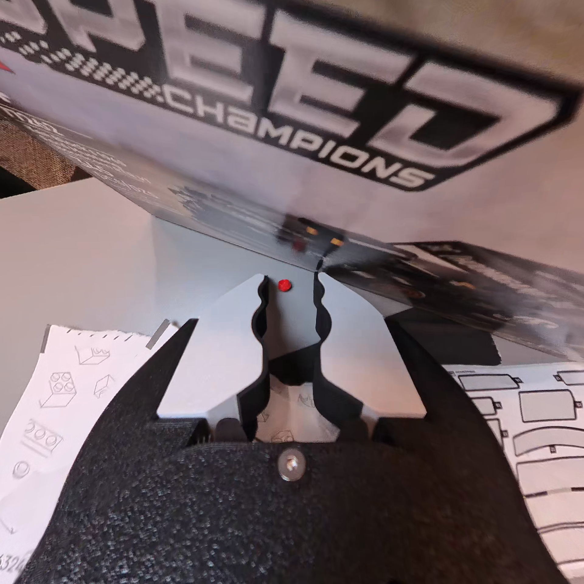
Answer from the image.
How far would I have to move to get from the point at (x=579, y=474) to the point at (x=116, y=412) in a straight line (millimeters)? Approx. 218 mm.
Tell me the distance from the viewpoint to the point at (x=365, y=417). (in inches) Approx. 2.5 in.
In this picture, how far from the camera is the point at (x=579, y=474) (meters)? Approx. 0.130 m.
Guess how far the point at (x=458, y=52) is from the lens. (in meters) Approx. 0.023 m.
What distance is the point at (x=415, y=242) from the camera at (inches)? Approx. 2.4 in.
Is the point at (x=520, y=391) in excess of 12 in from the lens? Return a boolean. False
